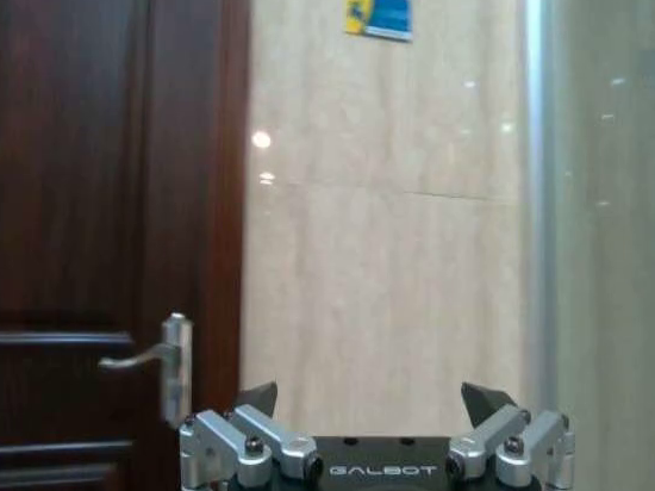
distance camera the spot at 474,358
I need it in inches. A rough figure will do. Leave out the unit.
26
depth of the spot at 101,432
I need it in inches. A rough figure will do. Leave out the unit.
27
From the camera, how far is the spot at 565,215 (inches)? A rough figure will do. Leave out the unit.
27
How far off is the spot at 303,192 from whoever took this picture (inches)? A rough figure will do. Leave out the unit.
26
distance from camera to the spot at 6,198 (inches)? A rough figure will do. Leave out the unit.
27
